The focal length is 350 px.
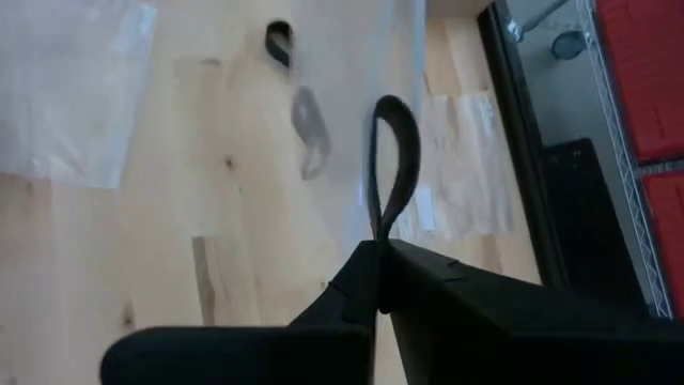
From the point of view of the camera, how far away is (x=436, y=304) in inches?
2.63

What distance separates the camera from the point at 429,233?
1.171 feet

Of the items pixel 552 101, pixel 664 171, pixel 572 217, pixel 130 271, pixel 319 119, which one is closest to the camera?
pixel 130 271

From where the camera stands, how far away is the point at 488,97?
1.374 ft

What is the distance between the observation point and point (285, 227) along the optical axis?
309 mm

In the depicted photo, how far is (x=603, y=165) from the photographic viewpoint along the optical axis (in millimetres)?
1053

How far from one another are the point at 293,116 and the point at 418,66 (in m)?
0.16

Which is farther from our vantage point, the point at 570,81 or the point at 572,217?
the point at 570,81

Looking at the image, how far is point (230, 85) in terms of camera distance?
315 millimetres

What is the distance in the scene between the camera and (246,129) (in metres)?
0.31

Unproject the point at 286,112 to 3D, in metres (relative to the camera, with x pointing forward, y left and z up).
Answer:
(0.329, 0.054, 0.076)

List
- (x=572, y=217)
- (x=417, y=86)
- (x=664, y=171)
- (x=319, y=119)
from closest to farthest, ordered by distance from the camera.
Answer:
(x=319, y=119)
(x=417, y=86)
(x=572, y=217)
(x=664, y=171)

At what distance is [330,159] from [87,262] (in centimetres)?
21.2

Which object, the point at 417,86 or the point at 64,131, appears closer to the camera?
the point at 64,131

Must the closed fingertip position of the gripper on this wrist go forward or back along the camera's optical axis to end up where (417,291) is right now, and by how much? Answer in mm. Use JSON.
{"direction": "back", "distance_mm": 38}

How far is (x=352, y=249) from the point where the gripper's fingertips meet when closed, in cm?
22.0

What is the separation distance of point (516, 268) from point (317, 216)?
9.31 inches

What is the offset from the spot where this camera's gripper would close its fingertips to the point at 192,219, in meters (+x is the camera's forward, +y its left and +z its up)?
(0.175, 0.135, -0.003)

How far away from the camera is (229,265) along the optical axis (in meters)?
0.29

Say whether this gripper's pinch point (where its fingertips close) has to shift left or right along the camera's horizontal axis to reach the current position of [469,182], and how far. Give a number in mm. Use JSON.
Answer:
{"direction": "right", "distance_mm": 130}

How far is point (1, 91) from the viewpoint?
25.4 centimetres

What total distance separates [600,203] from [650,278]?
1.779 ft

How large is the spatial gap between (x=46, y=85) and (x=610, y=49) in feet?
4.46

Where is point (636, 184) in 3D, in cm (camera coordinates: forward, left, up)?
(99.6, -85.1, 2.6)

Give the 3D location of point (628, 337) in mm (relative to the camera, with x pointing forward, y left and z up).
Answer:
(34, -29, -14)

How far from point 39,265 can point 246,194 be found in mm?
153
